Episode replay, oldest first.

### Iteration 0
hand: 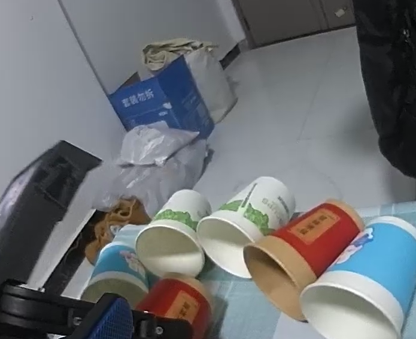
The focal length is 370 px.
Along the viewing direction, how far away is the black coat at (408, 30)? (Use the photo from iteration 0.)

The camera is 0.38 m from the black coat at (408, 30).


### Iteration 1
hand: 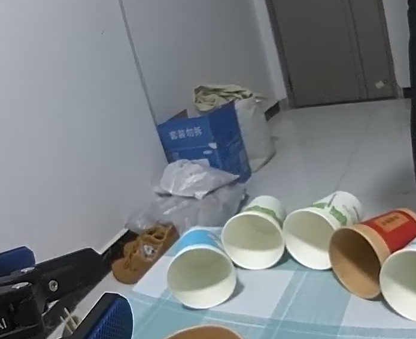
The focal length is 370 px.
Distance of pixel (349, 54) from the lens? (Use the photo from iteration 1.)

It's 2.40 m away.

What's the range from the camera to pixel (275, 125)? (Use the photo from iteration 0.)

It's 1.50 m away.

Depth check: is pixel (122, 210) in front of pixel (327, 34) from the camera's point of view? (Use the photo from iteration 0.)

yes

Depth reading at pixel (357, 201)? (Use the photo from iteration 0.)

It's 0.95 m away.

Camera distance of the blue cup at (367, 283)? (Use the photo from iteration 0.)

The camera is 0.19 m from the blue cup at (367, 283).

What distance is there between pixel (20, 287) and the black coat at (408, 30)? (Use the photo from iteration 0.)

~0.46 m

